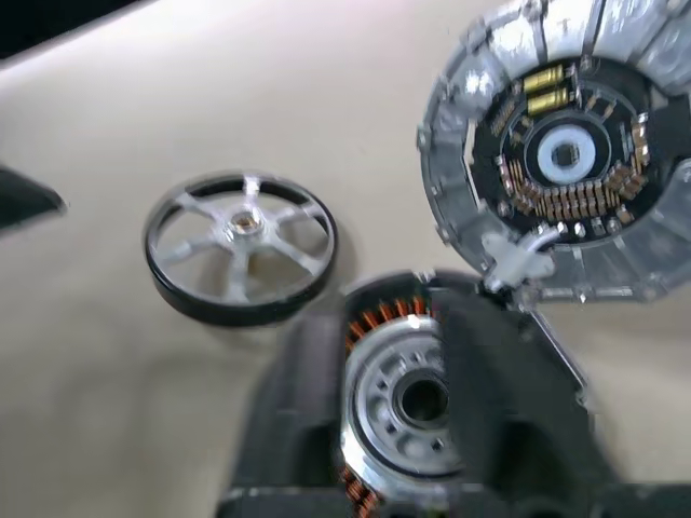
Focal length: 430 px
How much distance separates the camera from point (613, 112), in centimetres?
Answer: 11.4 cm
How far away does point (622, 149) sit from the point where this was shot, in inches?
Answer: 4.5 in
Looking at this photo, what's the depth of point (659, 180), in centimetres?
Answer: 11.1 cm
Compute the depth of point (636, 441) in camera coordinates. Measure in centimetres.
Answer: 13.9 cm
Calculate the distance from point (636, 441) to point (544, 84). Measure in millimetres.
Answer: 119 mm
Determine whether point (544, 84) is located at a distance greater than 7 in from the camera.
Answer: No
